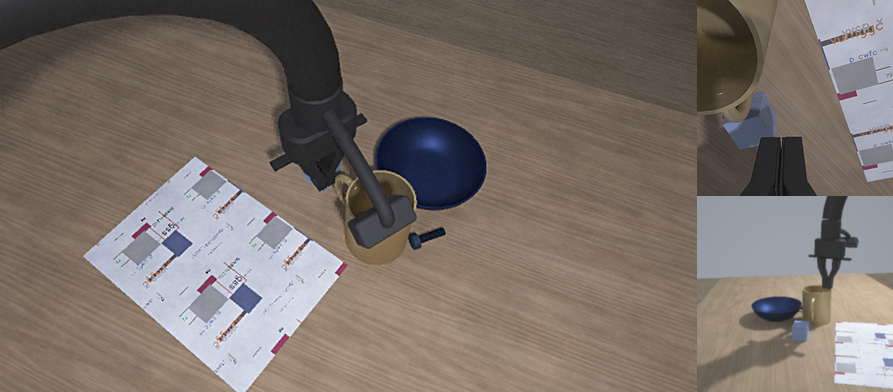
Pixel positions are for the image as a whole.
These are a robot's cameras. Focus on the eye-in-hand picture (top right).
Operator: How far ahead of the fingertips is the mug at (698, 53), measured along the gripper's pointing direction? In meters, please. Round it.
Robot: 0.09 m ahead.
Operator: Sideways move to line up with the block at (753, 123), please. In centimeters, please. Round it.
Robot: 3 cm to the left, roughly.
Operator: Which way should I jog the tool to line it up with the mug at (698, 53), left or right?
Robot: Left, judging by the image.
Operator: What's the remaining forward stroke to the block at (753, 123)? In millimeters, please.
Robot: It's 87 mm.
